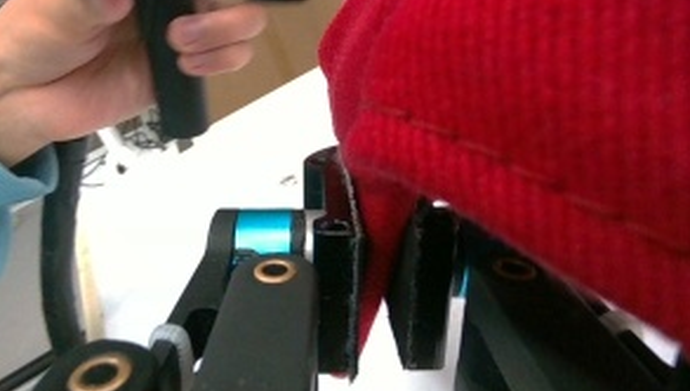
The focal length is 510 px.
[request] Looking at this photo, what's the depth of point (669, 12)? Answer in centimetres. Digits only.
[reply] 4.5
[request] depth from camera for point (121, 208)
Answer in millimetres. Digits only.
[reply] 480
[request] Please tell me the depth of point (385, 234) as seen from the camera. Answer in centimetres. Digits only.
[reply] 8.7
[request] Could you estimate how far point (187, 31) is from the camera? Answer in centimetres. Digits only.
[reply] 21.1
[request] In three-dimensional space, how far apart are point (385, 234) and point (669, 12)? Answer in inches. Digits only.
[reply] 2.0
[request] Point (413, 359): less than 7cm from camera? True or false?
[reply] false
